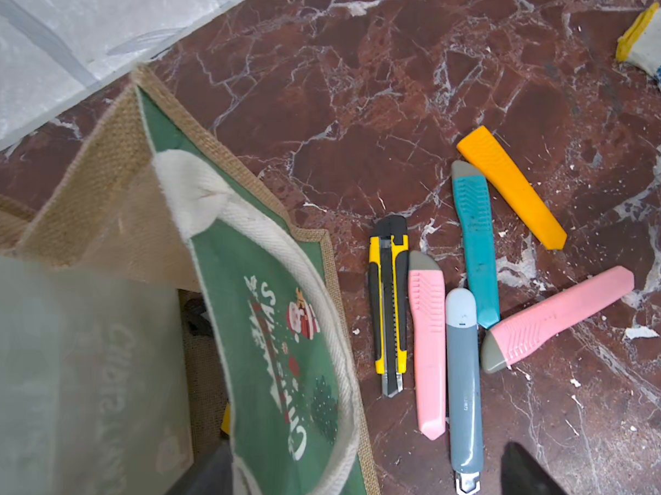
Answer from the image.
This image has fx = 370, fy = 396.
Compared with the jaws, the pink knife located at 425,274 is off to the right.
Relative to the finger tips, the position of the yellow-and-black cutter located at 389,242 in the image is higher.
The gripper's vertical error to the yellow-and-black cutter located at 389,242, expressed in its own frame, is 6.5 centimeters down.
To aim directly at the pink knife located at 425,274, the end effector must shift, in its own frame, down.
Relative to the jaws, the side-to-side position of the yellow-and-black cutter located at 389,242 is 1.9 centimeters right.
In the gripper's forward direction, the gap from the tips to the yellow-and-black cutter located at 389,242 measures 26.6 centimeters.
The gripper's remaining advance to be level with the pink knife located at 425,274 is 24.4 centimeters.
